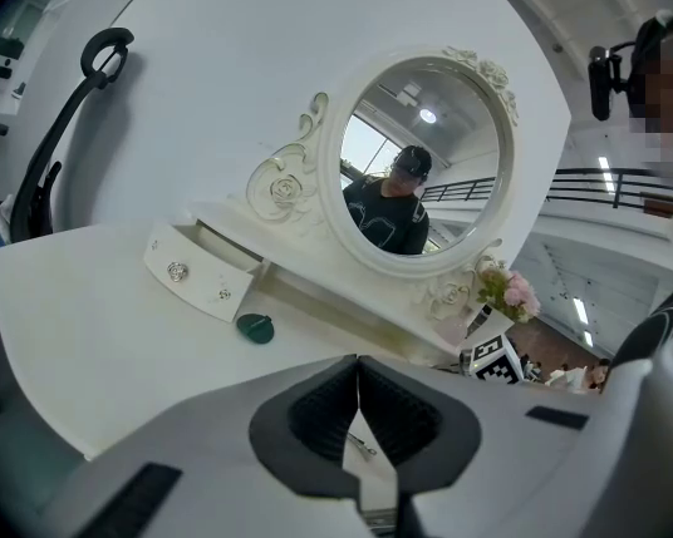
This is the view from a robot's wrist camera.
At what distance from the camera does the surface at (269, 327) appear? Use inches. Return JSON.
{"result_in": 10.8}

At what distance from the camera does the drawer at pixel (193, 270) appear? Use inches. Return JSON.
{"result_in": 8.6}

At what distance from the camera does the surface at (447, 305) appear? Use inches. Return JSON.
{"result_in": 18.4}

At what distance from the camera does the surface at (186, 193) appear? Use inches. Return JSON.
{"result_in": 16.2}

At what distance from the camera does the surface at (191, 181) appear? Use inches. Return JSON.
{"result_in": 15.9}

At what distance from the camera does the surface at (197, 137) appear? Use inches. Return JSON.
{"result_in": 14.6}

